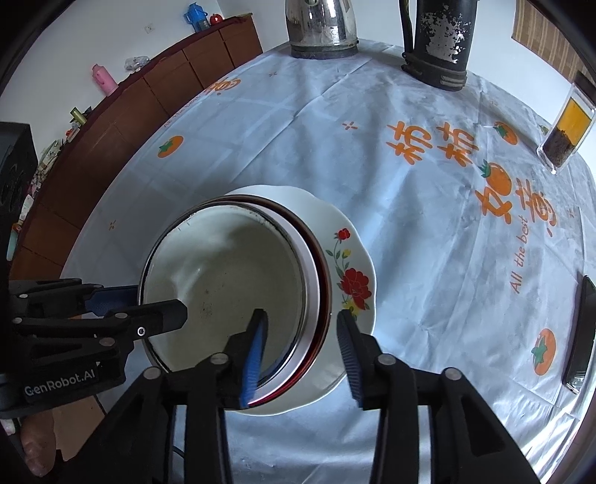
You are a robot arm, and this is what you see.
(1) Where in the image do you see an enamel bowl, and how far from the camera (in centimetres)?
Solution: (223, 275), 16.0 cm
(2) Give a pixel on the wooden cabinet, and its distance along the optical axis in centimetres.
Solution: (148, 97), 115.2 cm
(3) how far away is pixel (248, 279) from the camera in this shot
(Unit: centimetres) Just the number.
Solution: 15.7
